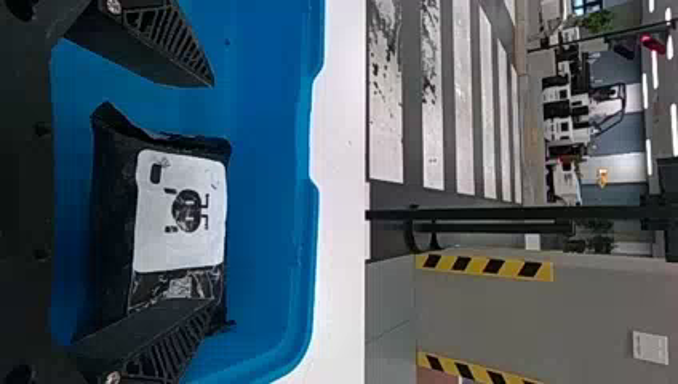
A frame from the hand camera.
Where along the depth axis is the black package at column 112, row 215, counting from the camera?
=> 0.17m.
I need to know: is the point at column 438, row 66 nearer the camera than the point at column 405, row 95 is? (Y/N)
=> N.
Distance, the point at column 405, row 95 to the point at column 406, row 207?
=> 0.72m.
